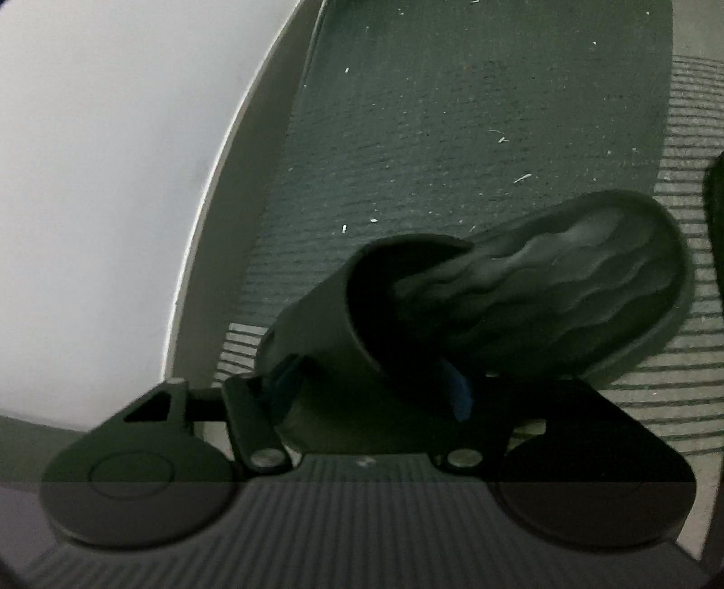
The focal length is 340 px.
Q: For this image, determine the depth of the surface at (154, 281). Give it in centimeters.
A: 24.2 cm or so.
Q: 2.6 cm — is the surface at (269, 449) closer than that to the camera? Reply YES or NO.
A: NO
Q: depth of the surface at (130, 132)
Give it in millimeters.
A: I'd estimate 212 mm.
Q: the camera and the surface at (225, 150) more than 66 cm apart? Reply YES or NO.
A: NO
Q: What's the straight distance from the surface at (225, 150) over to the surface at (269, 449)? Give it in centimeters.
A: 31.8 cm
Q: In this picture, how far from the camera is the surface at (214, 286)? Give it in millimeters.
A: It's 291 mm away.
